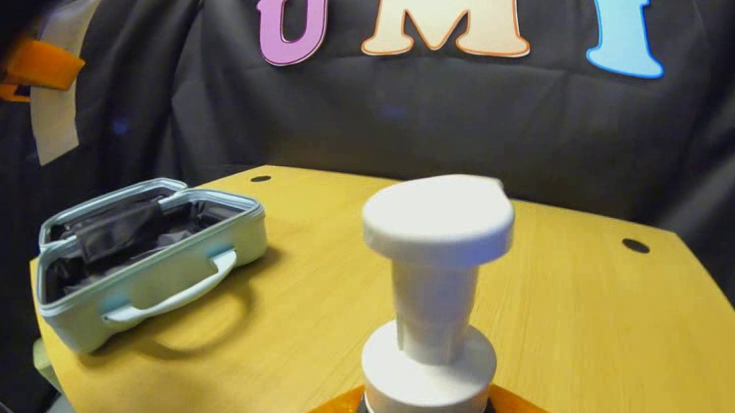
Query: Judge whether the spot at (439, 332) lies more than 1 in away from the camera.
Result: yes
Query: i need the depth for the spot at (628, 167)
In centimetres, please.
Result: 51 cm
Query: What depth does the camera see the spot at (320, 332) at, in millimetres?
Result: 273 mm
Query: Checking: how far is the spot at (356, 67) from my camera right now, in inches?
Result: 28 in
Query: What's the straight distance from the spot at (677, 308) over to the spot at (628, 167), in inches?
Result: 16 in
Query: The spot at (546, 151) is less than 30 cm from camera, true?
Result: no
